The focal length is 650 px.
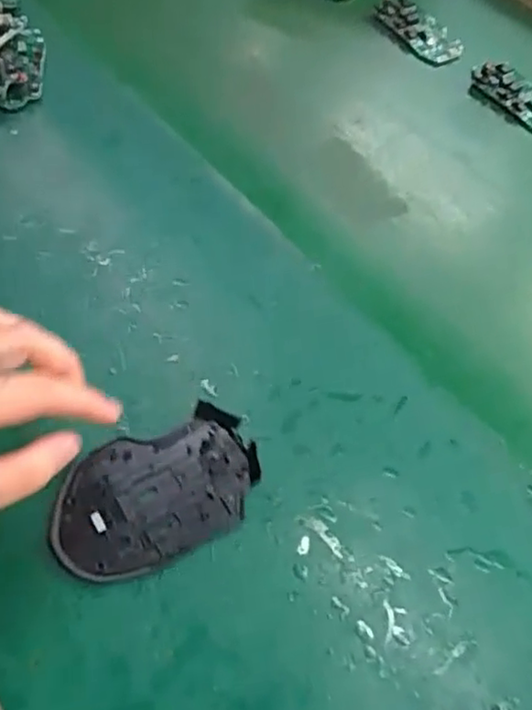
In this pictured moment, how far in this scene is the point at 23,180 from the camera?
0.465 metres

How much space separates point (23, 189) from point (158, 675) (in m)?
0.336

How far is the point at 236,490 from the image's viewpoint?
36.1 cm

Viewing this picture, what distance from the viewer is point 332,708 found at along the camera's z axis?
0.315 meters

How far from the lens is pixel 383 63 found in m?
0.595

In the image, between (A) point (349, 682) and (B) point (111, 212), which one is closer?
(A) point (349, 682)

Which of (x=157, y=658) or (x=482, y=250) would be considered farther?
(x=482, y=250)

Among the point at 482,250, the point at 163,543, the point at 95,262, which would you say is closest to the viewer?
the point at 163,543

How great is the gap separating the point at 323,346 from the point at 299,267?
65 mm

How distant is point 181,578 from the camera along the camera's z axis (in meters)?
0.334

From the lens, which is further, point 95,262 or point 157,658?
point 95,262

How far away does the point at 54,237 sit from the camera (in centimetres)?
44.1

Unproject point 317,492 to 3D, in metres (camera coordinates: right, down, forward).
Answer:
(0.028, 0.078, 0.368)

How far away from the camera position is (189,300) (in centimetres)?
42.9

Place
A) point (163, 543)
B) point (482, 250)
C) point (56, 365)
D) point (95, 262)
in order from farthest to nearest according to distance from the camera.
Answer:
point (482, 250), point (95, 262), point (163, 543), point (56, 365)

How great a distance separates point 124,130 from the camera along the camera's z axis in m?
0.508

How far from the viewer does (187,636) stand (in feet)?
1.053

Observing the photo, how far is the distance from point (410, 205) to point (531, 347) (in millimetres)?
142

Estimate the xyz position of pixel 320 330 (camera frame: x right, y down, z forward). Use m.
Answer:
(0.034, -0.016, 0.423)

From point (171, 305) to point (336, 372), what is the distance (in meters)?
0.117

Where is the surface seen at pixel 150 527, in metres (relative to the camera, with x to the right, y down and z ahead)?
(-0.063, 0.093, 0.347)

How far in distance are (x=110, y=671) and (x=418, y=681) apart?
150 millimetres

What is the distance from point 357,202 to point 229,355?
17.6 cm
